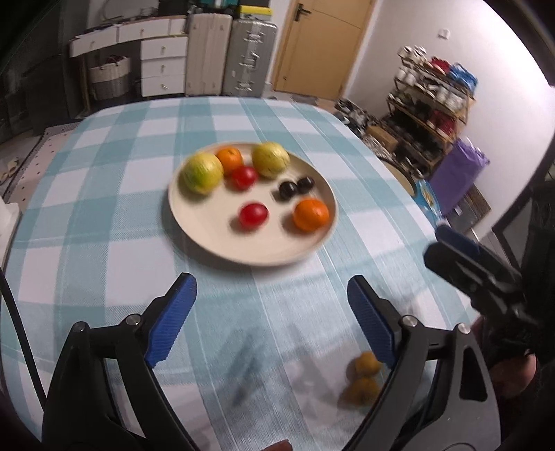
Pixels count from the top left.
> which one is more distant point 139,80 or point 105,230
point 139,80
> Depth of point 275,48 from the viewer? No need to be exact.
1628 mm
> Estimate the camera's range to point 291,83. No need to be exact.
2001 mm
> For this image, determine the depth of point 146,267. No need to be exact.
180 mm
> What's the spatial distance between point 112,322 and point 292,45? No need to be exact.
2396 mm
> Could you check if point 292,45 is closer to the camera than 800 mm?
no
